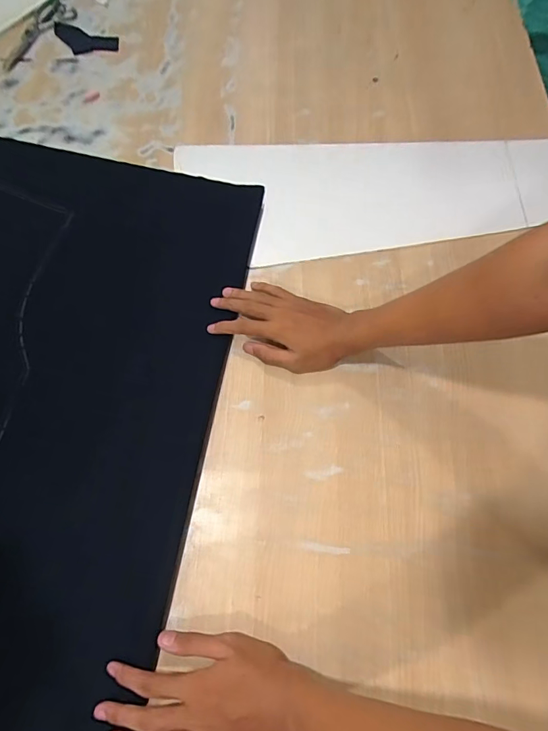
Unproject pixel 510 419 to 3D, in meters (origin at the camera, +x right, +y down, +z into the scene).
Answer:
(0.292, 0.066, 0.528)

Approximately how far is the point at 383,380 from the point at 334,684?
336 mm

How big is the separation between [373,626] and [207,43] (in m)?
0.990

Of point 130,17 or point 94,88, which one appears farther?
point 130,17

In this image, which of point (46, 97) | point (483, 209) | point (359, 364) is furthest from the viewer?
point (46, 97)

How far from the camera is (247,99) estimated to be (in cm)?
76.7

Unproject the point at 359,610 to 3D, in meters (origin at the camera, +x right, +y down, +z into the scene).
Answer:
(0.093, 0.264, 0.461)

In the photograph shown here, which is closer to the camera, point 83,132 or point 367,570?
point 367,570

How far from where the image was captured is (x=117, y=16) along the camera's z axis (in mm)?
852

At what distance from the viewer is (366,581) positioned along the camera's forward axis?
0.471 m

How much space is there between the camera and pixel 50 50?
82.4 cm

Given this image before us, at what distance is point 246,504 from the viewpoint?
0.501m

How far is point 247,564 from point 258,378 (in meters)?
0.222

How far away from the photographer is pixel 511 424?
52.6 centimetres

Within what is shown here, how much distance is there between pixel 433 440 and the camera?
522 mm

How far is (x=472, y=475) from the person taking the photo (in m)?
0.505

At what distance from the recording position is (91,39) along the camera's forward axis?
83.8 cm

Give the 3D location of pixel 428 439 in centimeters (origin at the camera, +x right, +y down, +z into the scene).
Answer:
(18.9, 9.1, 52.2)

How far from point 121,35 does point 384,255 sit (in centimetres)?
69.1

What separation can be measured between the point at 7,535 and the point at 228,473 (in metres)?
0.266

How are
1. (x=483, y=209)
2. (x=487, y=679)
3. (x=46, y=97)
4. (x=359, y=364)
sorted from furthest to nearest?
(x=46, y=97)
(x=483, y=209)
(x=359, y=364)
(x=487, y=679)

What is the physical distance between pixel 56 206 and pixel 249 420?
48.5 cm

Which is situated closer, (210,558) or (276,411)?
(210,558)
